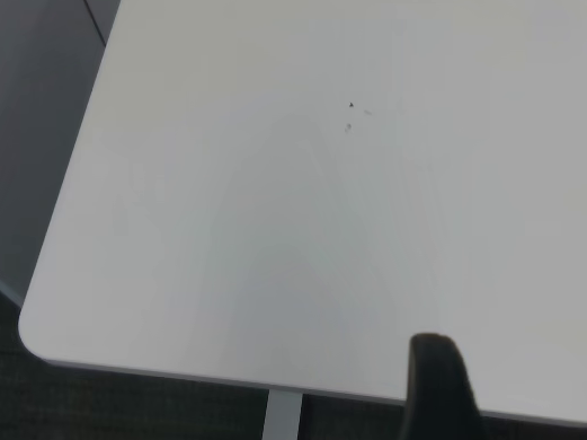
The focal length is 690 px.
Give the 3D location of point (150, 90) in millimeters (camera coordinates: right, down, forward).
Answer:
(-121, -110, 593)

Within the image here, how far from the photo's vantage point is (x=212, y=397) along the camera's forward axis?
1338 mm

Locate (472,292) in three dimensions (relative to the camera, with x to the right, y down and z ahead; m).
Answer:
(0.128, 0.052, 0.489)

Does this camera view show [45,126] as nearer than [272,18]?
No

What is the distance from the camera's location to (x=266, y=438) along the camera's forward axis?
127.1 centimetres

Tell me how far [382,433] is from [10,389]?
0.725m

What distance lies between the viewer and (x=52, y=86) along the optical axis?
1074mm

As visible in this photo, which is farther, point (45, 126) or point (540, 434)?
point (540, 434)

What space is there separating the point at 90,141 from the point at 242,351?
22.2cm

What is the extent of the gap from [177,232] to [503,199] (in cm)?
24.9

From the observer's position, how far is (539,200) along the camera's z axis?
1.706ft

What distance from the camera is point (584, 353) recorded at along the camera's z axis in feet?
1.522

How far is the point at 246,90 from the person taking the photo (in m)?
0.587

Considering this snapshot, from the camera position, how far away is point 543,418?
44.8 centimetres

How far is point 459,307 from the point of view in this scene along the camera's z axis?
1.590 feet

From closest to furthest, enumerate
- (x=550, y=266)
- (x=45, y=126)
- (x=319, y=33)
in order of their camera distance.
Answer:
(x=550, y=266)
(x=319, y=33)
(x=45, y=126)

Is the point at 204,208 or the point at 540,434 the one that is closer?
the point at 204,208

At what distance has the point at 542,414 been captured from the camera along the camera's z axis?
0.447m

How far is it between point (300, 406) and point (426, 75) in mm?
855

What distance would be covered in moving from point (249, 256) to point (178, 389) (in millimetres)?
909

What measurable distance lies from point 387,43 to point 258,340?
286mm

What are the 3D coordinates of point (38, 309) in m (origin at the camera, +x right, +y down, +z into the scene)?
(-0.182, 0.064, 0.503)

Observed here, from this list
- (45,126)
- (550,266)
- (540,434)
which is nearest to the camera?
(550,266)
